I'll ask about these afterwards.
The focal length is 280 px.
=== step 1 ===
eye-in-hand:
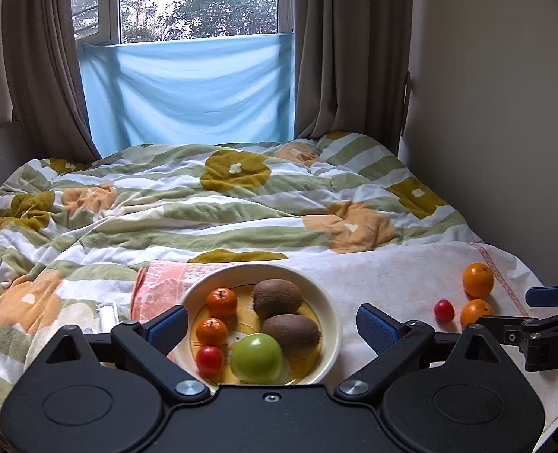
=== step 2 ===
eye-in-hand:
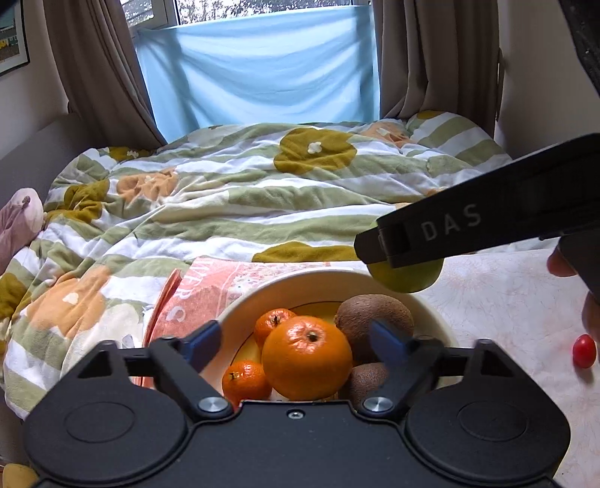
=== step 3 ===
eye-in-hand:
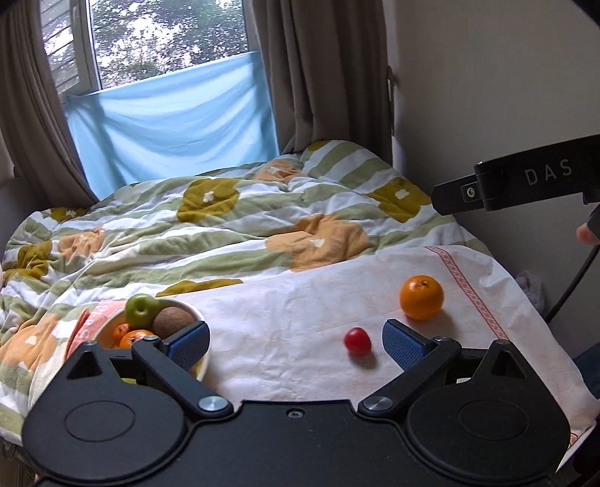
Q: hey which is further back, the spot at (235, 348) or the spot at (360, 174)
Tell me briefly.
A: It would be the spot at (360, 174).
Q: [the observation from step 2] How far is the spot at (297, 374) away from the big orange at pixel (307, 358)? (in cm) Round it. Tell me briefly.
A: Close to 1 cm.
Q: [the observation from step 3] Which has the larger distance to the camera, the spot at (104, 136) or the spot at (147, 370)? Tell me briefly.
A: The spot at (104, 136) is more distant.
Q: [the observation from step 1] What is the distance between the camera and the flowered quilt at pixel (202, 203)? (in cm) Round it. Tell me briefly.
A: About 86 cm.
